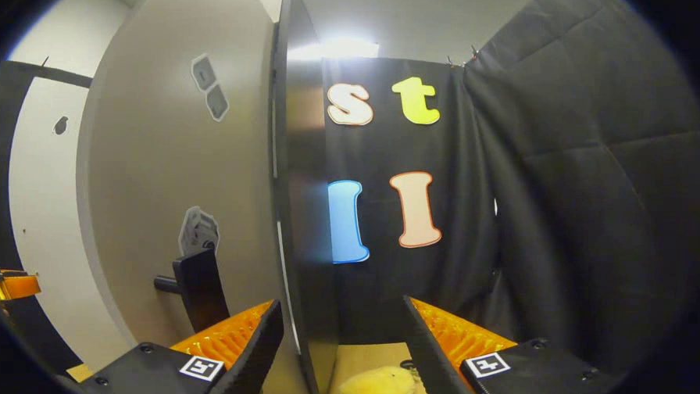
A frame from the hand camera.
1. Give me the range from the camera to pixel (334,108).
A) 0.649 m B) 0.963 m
B)
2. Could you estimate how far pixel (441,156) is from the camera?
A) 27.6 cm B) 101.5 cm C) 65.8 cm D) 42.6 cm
B)
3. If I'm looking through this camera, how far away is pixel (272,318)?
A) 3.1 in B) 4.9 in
B)
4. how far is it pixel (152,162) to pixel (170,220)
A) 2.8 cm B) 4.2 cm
B)
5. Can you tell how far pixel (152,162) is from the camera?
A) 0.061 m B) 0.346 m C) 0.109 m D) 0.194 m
C)
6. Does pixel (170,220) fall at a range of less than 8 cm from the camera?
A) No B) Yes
A)
